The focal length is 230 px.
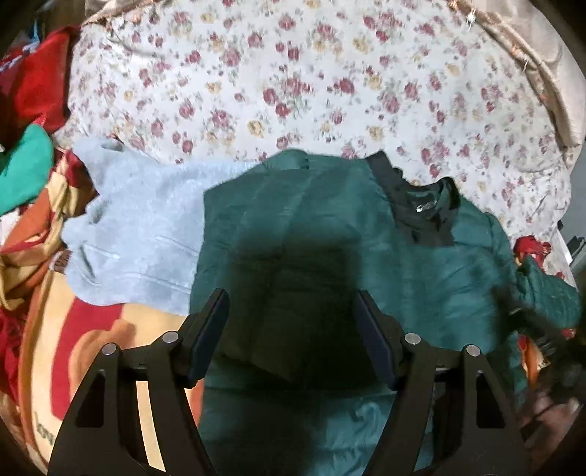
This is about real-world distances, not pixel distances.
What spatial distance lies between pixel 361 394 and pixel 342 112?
0.337 metres

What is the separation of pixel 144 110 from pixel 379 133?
38.1 cm

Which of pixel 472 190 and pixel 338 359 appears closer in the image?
pixel 338 359

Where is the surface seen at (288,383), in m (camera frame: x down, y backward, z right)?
(0.107, -0.144, -0.002)

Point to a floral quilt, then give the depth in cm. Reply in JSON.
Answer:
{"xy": [311, 80], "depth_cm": 26.5}

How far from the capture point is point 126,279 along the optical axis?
16.4cm

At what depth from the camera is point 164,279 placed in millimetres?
186

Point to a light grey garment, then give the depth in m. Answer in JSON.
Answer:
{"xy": [147, 234], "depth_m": 0.205}

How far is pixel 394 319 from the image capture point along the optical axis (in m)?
0.086

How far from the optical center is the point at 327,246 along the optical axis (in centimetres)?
19.5

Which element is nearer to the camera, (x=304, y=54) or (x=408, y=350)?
(x=408, y=350)

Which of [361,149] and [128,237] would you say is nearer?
[128,237]

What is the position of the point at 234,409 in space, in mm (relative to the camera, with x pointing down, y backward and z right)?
(122, -125, -40)

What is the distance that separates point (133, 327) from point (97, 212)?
0.177 metres

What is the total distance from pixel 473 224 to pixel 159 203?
0.454 meters

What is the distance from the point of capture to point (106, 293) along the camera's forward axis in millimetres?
163

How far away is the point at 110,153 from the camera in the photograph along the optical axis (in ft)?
0.758

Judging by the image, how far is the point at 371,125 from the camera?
0.287 metres

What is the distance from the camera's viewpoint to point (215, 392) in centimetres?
13.3

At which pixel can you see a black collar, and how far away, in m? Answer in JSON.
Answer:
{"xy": [421, 205], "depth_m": 0.263}

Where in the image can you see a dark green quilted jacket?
(322, 227)
